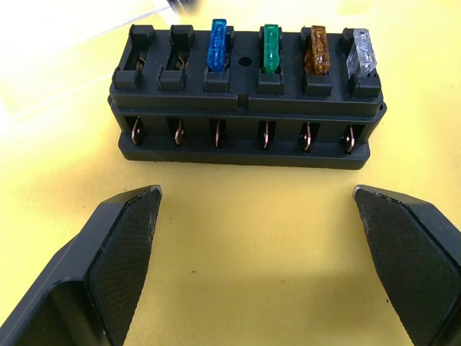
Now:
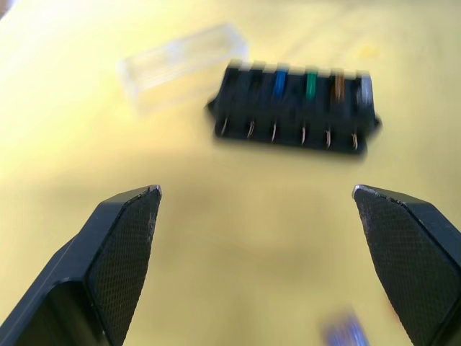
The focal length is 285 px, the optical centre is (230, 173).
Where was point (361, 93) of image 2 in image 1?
[355, 56]
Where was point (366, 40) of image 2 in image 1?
out of view
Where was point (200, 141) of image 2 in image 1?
[107, 153]
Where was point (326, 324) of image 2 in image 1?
out of view
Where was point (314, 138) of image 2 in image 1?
[283, 139]
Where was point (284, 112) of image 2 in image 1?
[230, 98]
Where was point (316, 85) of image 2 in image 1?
[280, 47]
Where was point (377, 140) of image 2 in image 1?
[378, 132]
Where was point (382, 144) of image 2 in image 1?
[386, 137]
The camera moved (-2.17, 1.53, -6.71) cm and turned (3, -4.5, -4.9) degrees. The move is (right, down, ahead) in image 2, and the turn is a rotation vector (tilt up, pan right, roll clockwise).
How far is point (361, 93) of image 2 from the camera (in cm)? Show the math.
In image 1: (355, 56)
Lens distortion: small
Corrected for the turn = (355, 56) rotated by (-3, 4.5, 4.9) degrees = (389, 81)
Shift in x = 389 - 361 = 28 px
Pixels from centre = 389 - 230 = 159 px
Depth = (focal length * move right - pixels from centre * move ahead) / shift = (285 * (-2.17) - 159 * (-6.71)) / 28 = (-618.45 - (-1066.89)) / 28 = 448.44 / 28 = 16.0 cm
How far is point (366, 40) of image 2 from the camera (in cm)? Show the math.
In image 1: out of view, so can't triangulate
Estimated depth ≈ 23.7 cm
